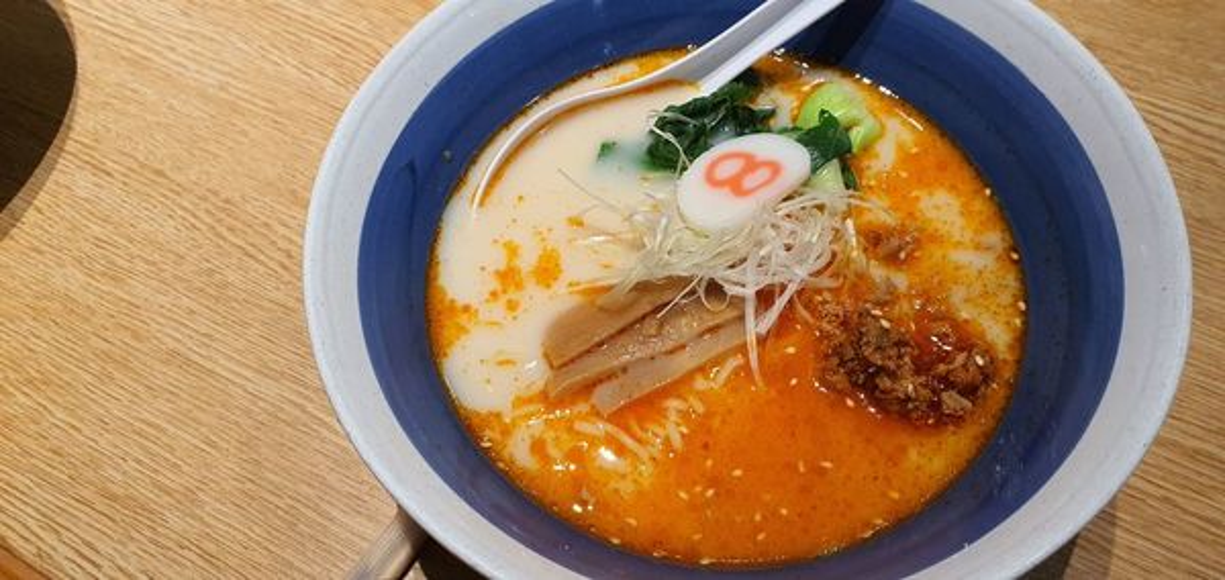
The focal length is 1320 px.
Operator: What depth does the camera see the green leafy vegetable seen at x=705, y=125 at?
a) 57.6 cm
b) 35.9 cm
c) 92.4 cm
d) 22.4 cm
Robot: b
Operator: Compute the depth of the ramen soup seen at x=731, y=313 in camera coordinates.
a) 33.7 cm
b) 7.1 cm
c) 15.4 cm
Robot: a
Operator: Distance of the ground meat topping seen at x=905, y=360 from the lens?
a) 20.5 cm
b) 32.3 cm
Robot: b
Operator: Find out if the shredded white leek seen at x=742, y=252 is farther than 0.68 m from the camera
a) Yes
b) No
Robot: b
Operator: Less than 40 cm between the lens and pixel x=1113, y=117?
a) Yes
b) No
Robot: a
